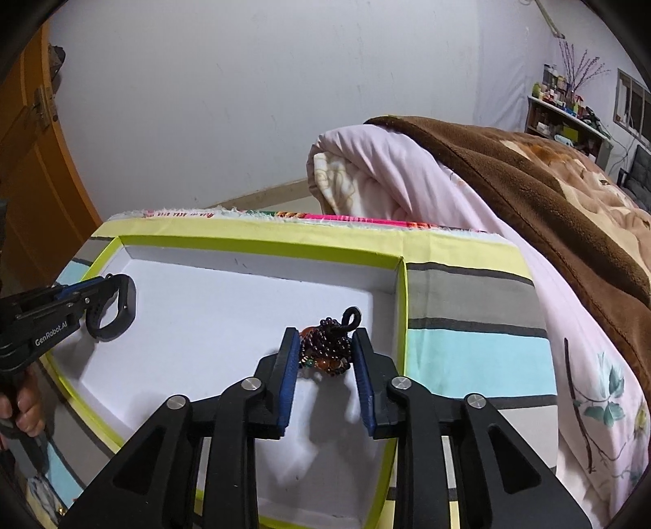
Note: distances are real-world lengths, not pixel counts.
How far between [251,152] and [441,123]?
2.844 ft

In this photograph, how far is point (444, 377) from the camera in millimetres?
121

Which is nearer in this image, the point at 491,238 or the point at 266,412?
the point at 266,412

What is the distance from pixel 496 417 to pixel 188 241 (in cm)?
21.9

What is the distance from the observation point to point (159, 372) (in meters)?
0.13

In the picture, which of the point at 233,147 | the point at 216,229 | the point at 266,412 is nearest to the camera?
the point at 266,412

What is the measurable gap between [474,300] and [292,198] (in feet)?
3.81

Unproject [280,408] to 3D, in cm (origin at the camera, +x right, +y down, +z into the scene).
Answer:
(-1.4, 4.3, 7.0)

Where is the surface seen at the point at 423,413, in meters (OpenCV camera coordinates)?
(0.029, 0.041, 0.060)

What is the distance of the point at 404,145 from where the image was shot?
1.164 ft

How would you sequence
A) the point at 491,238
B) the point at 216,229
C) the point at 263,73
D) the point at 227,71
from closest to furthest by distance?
the point at 491,238 < the point at 216,229 < the point at 227,71 < the point at 263,73

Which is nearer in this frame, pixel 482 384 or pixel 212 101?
pixel 482 384

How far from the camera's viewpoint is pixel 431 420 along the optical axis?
0.06 m

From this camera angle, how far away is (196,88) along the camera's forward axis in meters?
0.71

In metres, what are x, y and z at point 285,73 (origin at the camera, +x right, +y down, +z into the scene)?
(-0.163, -0.832, 0.789)

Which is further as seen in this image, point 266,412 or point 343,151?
point 343,151

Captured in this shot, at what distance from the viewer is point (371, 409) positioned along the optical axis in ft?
0.23

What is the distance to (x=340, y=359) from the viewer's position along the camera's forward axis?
0.389 ft

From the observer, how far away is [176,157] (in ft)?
2.92

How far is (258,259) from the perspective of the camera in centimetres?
17.6

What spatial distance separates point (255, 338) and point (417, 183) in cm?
29.0

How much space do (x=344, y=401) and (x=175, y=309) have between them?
0.14 metres

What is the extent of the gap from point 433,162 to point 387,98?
96.2 centimetres
